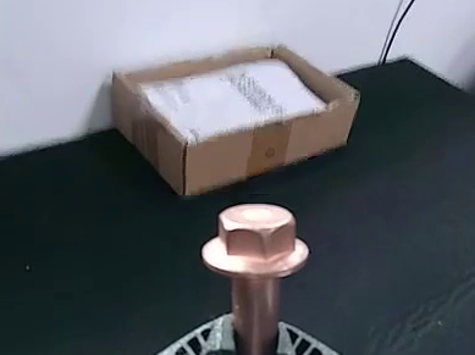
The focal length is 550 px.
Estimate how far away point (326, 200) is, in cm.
46.3
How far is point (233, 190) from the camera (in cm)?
44.6
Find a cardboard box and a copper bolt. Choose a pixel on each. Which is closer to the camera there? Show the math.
Cardboard box: at (219, 161), depth ≈ 42.5 cm
Copper bolt: at (257, 250), depth ≈ 11.3 cm
Compare the depths: 11.3 < 42.5
Closer: copper bolt
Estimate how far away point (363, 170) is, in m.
0.510
